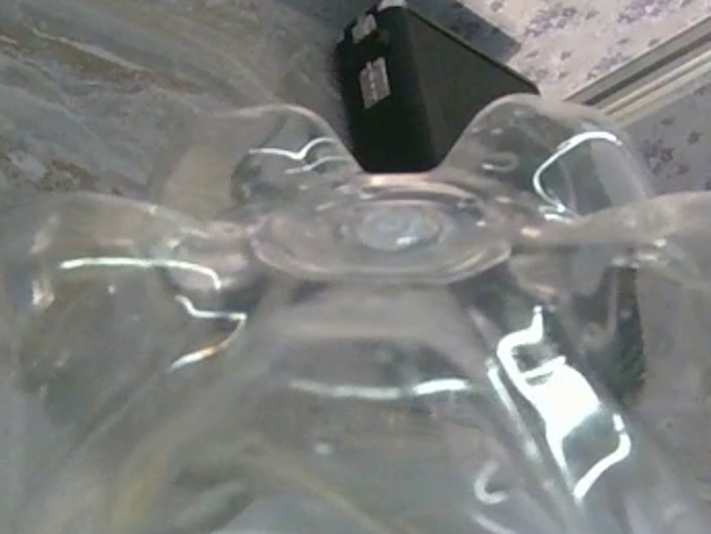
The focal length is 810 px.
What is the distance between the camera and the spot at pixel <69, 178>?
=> 41.7 cm.
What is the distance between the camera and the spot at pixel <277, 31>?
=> 59.2 cm.
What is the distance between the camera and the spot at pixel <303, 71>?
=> 60.0 cm.
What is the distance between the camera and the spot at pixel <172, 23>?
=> 51.7 cm.
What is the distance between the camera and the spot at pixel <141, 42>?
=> 49.1 cm.
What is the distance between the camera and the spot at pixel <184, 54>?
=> 51.4 cm.
